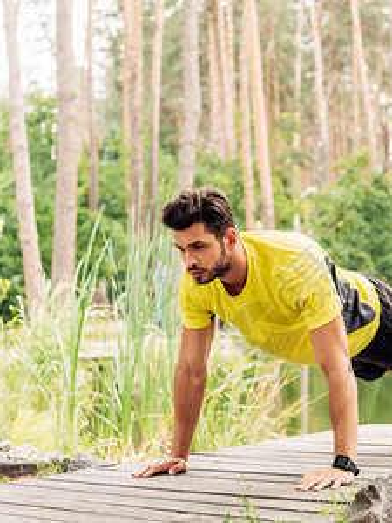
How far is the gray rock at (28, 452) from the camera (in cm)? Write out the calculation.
Opposite edges: (7, 452), (52, 456)
Actual size ≈ 21.4 cm
Apparent size = √((52 − 7)² + (456 − 452)²) = 45 px
Focal length ≈ 960 px
Depth = focal length × actual size / apparent size = 960 × 21.4 / 45 = 456.5 cm
